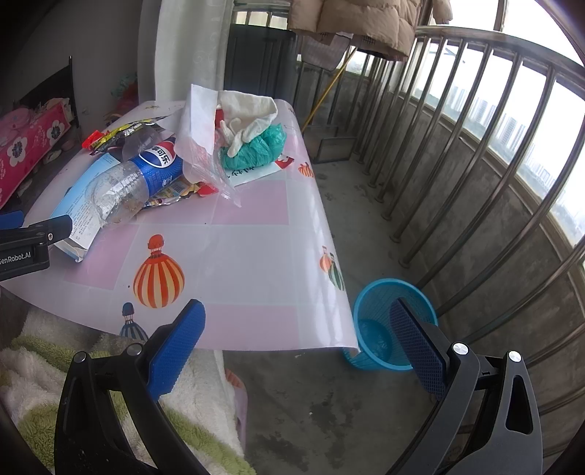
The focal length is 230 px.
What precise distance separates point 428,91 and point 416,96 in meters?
0.145

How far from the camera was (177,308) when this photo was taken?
176 mm

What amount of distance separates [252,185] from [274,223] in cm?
8.0

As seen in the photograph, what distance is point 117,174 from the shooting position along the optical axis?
0.595ft

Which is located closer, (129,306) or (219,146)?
(129,306)

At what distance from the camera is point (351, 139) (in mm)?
1414

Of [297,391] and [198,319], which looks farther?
[297,391]

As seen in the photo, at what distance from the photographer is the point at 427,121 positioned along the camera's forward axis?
82.9cm

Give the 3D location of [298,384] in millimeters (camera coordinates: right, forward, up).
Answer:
(-1, 573, -425)

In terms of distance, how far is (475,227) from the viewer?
0.584 m

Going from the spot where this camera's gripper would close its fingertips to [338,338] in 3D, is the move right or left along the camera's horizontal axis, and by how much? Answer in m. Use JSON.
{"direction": "right", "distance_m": 0.035}

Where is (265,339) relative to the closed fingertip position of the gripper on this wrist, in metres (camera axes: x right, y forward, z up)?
(-0.028, 0.045, -0.045)

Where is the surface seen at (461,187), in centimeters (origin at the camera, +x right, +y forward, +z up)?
(56.3, 61.8, 18.8)

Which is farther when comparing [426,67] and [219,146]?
[426,67]

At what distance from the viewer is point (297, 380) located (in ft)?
1.901

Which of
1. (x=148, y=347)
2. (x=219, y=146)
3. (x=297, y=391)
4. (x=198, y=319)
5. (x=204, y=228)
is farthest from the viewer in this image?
(x=297, y=391)

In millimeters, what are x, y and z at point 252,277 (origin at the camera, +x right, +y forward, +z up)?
(-44, 212, -35)

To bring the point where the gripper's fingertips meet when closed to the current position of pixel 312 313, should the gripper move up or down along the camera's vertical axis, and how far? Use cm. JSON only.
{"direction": "down", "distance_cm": 2.9}

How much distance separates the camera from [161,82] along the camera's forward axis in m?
0.651

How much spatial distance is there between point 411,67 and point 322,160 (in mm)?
842

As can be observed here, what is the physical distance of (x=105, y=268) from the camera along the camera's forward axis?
179mm

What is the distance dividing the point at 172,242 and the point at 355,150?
1.649 m

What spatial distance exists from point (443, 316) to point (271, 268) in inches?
34.72

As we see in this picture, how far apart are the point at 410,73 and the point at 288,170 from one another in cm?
114.5

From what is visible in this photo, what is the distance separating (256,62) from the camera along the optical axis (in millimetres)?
840

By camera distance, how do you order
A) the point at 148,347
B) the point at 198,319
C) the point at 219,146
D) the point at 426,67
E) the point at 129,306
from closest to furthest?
the point at 148,347
the point at 198,319
the point at 129,306
the point at 219,146
the point at 426,67

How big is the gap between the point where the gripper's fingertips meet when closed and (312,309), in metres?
0.077
